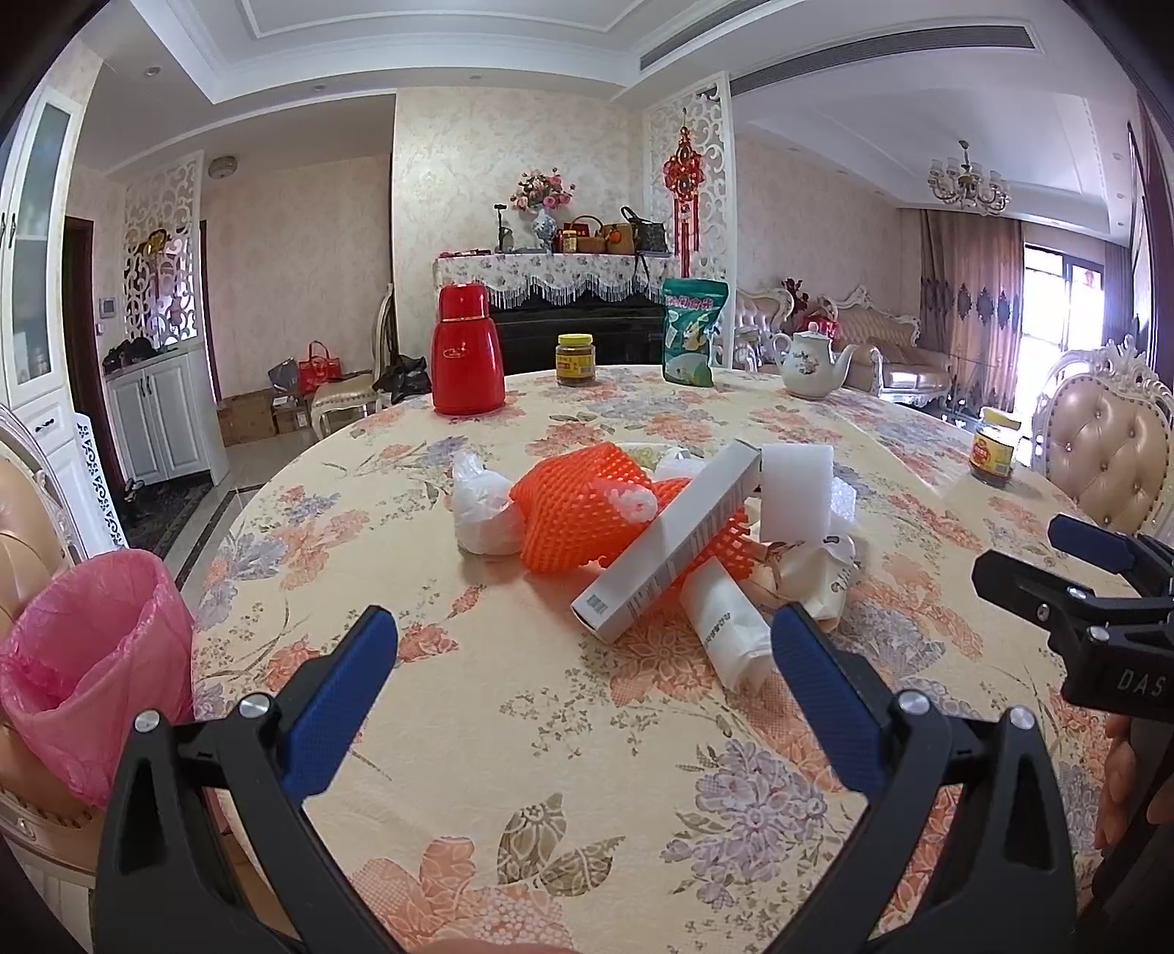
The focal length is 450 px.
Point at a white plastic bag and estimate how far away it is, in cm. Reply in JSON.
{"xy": [486, 521], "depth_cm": 33.8}
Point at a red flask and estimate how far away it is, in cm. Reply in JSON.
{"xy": [467, 349], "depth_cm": 74.7}
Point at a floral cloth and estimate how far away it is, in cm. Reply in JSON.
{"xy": [560, 279], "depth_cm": 252.6}
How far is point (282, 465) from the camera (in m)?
2.695
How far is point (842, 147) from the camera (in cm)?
275.1
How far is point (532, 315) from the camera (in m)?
2.506
